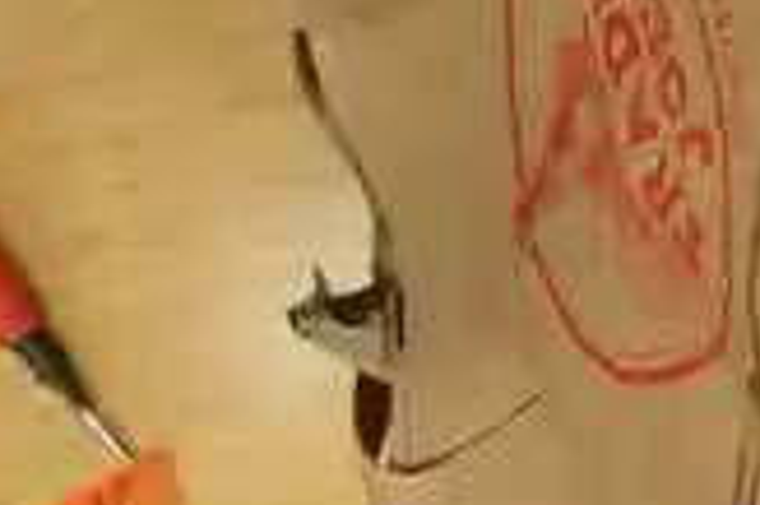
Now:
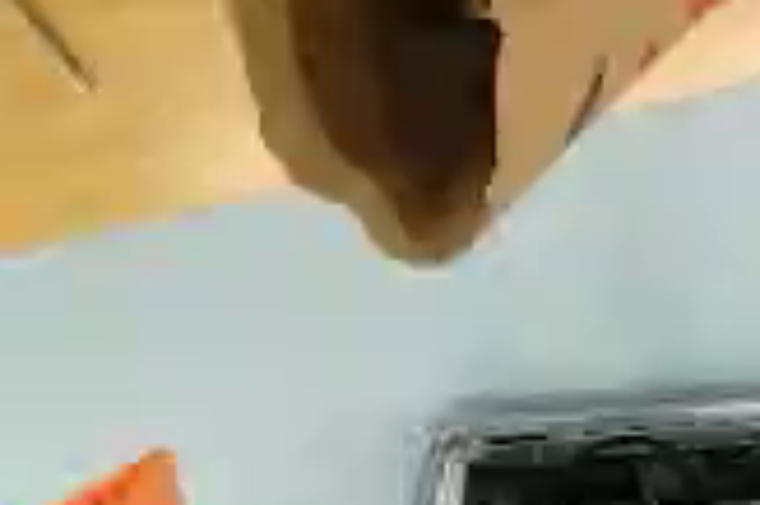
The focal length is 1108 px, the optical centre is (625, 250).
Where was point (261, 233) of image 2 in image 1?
hidden
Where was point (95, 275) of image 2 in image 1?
hidden
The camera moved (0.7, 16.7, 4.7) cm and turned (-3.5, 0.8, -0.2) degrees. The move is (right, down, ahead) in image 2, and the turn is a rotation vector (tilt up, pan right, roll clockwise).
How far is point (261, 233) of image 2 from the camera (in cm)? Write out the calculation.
In image 1: hidden, so can't triangulate
Depth ≈ 125.4 cm
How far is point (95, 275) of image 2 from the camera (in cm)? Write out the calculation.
In image 1: hidden, so can't triangulate
Depth ≈ 125.8 cm
